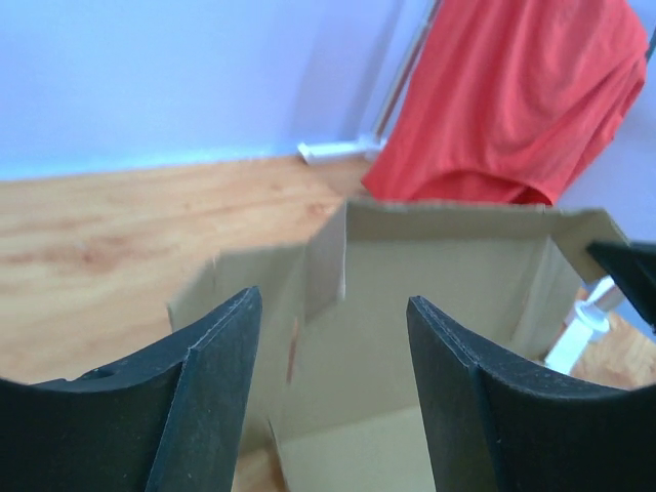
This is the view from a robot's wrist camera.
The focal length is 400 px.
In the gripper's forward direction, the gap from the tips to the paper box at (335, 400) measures 3.8 centimetres.
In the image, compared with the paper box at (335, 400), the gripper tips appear higher.
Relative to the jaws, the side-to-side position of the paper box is 0.1 centimetres right.
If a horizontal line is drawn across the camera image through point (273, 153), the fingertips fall below it.
